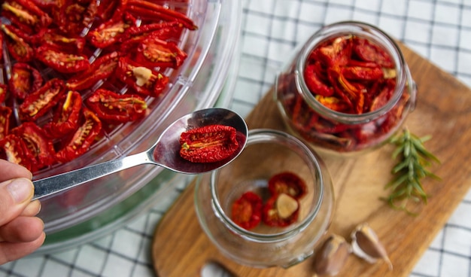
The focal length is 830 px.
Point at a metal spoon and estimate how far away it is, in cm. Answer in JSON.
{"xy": [153, 154], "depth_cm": 57.0}
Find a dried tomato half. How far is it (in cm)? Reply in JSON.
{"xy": [116, 106], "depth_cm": 58.6}
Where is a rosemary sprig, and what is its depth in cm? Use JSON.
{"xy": [409, 170], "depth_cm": 64.2}
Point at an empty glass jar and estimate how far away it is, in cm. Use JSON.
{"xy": [255, 181], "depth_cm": 65.5}
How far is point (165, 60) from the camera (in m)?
0.59
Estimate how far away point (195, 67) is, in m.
0.60
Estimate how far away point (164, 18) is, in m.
0.60
